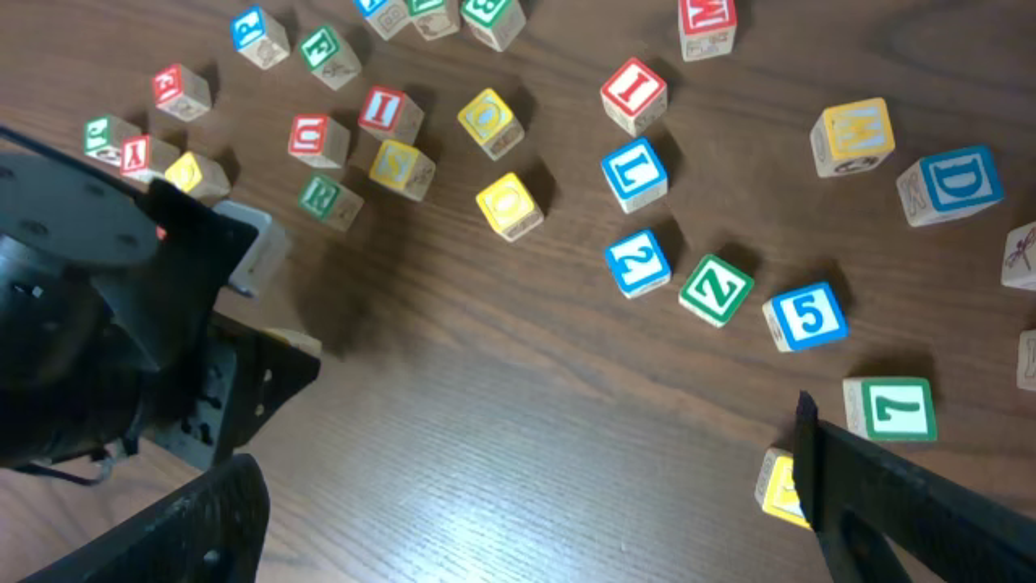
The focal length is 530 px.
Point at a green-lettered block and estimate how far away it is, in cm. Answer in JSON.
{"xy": [891, 410], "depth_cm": 26.0}
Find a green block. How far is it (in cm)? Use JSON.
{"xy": [717, 289], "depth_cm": 29.0}
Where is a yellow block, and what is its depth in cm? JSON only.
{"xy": [483, 115], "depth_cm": 34.6}
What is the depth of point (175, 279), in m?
0.249
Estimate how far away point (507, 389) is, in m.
0.348
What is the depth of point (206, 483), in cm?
7.8
